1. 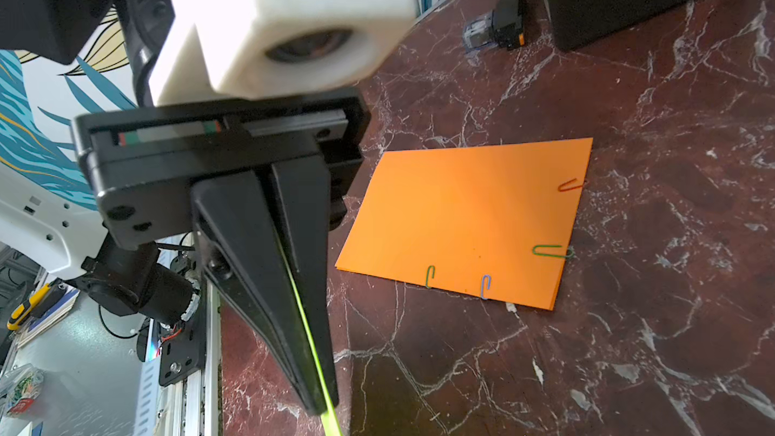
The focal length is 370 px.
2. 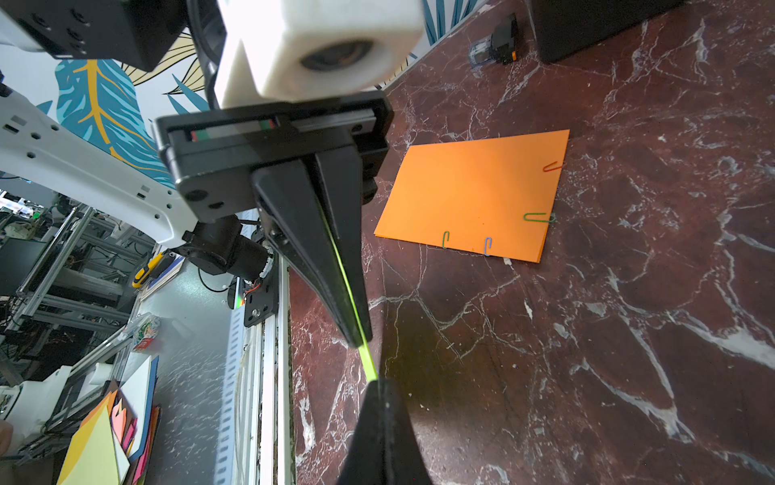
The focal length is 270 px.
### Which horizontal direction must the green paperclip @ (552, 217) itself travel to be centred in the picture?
left

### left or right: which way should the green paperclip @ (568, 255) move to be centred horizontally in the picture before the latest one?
left

